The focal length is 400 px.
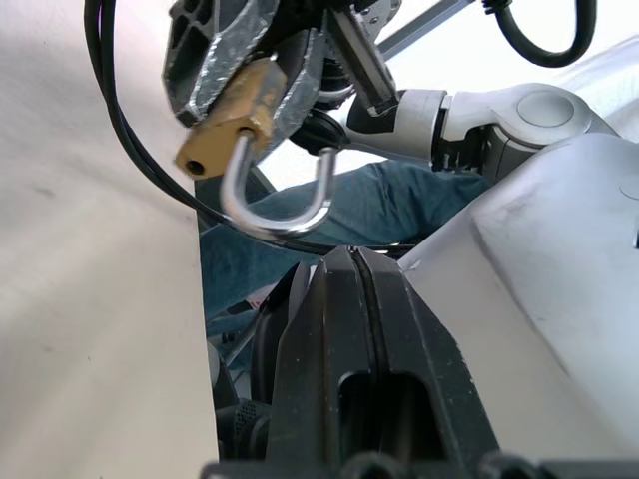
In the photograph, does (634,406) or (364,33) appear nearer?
(364,33)

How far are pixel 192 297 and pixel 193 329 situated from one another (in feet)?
0.080

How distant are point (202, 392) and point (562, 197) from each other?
219mm

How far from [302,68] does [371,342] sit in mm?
71

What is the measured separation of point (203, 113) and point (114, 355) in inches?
5.87

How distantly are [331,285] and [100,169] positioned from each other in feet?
0.740

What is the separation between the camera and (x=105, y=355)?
180mm

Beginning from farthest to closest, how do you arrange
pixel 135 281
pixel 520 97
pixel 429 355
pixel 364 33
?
pixel 520 97 → pixel 135 281 → pixel 364 33 → pixel 429 355

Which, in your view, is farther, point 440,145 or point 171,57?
point 440,145

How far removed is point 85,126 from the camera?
0.252 m

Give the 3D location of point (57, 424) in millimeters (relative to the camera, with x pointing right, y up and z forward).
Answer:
(-99, -70, 148)

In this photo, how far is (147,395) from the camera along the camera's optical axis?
0.620 feet

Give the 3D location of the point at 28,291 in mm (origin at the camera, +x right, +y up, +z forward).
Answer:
(-123, -21, 164)

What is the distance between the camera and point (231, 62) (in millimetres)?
83

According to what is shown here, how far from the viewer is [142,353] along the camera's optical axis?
0.199 metres

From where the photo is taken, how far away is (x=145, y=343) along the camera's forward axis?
0.670 ft

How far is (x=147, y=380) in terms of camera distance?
194 mm

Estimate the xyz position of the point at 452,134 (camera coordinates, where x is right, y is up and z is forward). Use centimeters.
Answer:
(10.5, 8.4, 30.7)

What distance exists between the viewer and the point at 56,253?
186mm

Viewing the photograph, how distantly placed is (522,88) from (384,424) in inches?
11.29

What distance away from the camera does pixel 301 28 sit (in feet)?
0.350

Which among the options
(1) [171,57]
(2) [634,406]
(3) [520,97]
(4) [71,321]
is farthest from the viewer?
(3) [520,97]

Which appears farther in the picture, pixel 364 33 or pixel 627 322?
pixel 627 322
